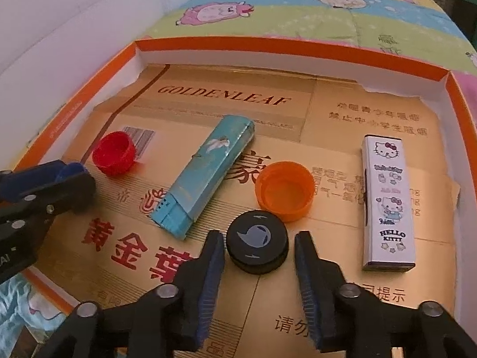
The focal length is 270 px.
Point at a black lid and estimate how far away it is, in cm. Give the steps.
Location: (257, 239)
Endpoints: (254, 210), (260, 273)
Apparent size = sqrt((260 - 254)^2 + (273 - 210)^2) = 63 px
Real size ≈ 3.0 cm
Depth = focal length * real size / apparent size = 270 * 3.0 / 63 = 12.9 cm
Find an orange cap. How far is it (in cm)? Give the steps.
Location: (284, 186)
Endpoints: (260, 173), (311, 204)
Apparent size = sqrt((311 - 260)^2 + (204 - 173)^2) = 60 px
Real size ≈ 3.1 cm
Depth = focal length * real size / apparent size = 270 * 3.1 / 60 = 13.9 cm
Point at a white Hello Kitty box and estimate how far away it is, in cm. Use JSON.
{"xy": [388, 203], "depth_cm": 12.8}
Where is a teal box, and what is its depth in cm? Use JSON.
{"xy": [195, 184], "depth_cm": 14.3}
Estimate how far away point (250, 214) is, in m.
0.130
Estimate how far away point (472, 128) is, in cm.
13.4
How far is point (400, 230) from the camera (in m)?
0.118
